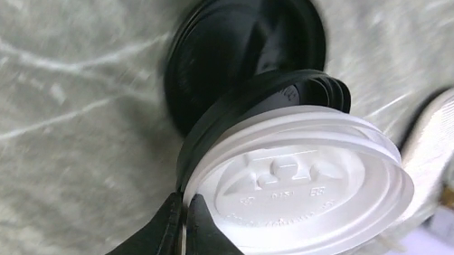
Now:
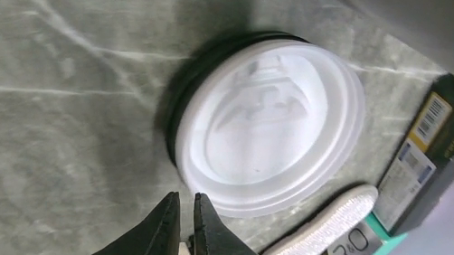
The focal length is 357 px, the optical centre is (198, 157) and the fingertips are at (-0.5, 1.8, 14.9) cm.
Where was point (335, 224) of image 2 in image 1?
[434, 145]
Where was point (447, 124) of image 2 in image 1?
out of view
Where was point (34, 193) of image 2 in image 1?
[91, 214]
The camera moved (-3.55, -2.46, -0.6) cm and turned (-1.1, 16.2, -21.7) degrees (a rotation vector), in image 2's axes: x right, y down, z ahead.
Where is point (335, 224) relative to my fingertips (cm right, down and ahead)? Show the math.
Match in image 1: (434, 145)
Lens distortion: small
With the camera's turn undone = (434, 145) rotated by (1.1, -16.2, 21.7) degrees = (302, 200)
Shift in x = 302 - 335 = -33 px
Pixels from centre = 302 - 198 = 104 px
Depth = (focal length * move right - pixels from centre * move ahead) / shift = (357 * (-3.55) - 104 * (-0.6)) / (-33) = (-1267.35 - (-62.4)) / (-33) = -1204.95 / (-33) = 36.5 cm
Right of the camera = (x - centre x) * depth / focal length = (335 - 198) * 36.5 / 357 = 14.0 cm
Down from the camera = (y - centre y) * depth / focal length = (224 - 157) * 36.5 / 357 = 6.9 cm
Offset = (right, down, depth) - fingertips = (14.0, 6.9, 36.5) - (-0.5, 1.8, 14.9) = (14.5, 5.1, 21.6) cm
Between the fingers? no
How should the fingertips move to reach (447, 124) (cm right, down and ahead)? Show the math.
Match in image 1: out of view, so can't triangulate
Depth by eye ≈ 27.5 cm
Right of the camera ≈ 19.4 cm
Down from the camera ≈ -2.6 cm
Offset = (right, down, depth) - fingertips = (19.4, -2.6, 27.5) - (-0.5, 1.8, 14.9) = (19.9, -4.4, 12.6) cm
Between the fingers? no
